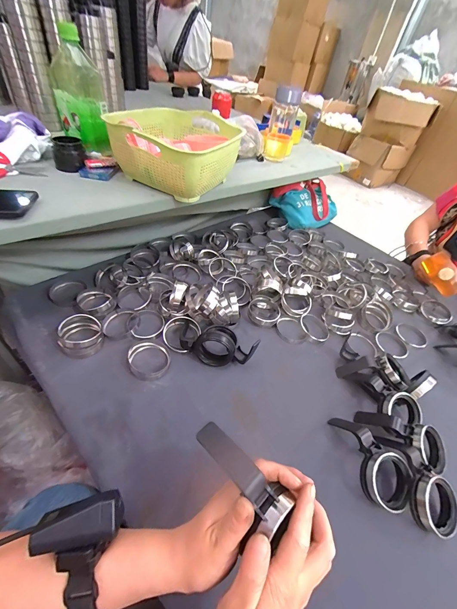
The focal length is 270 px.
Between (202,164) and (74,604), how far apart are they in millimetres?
574

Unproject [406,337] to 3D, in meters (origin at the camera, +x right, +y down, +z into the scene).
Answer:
(0.421, 0.079, 0.639)

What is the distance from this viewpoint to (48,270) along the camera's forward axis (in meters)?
0.634

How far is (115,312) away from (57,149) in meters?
0.372

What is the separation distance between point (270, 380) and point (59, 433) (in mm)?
597

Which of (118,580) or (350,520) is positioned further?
(350,520)

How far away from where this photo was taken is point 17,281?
1.945 feet

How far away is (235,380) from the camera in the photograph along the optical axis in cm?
48.5

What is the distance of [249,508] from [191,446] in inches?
8.58

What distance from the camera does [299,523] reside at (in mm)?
220

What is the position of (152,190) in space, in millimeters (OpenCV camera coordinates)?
(-162, -241, 572)

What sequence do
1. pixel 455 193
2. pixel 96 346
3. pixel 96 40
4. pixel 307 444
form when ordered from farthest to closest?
pixel 455 193 → pixel 96 40 → pixel 96 346 → pixel 307 444

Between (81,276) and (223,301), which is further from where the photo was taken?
(81,276)

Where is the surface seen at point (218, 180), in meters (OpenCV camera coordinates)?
(-0.021, -0.271, 0.591)

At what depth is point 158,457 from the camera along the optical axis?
396 mm

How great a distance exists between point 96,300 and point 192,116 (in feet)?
1.636

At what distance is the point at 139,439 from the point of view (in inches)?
15.85

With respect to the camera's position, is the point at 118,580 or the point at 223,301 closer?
the point at 118,580

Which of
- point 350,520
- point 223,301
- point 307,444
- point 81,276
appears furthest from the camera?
point 81,276

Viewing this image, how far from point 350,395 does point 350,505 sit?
17.6cm

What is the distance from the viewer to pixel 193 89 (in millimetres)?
1520

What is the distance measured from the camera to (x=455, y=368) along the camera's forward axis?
0.586m

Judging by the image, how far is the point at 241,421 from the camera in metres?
0.444
